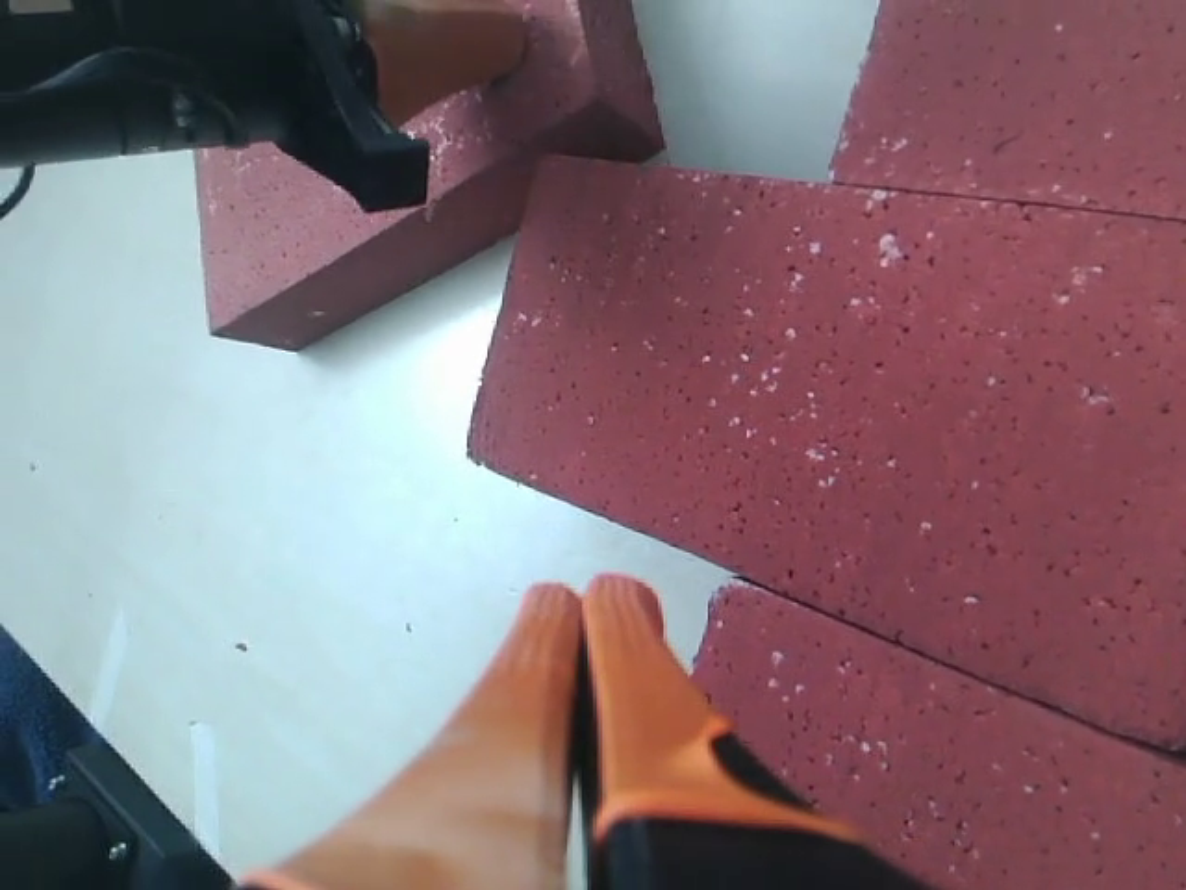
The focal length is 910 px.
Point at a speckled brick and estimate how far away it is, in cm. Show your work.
Location: (899, 406)
Endpoints: (825, 609), (870, 192)
Size in pixels = √((870 - 825)² + (609 - 192)²) = 419 px
True size ≈ 11.7 cm
Depth = focal length × true size / size in pixels = 910 × 11.7 / 419 = 25.4 cm
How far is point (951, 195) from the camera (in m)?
0.25
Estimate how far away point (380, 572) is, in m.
0.43
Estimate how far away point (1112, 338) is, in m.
0.22
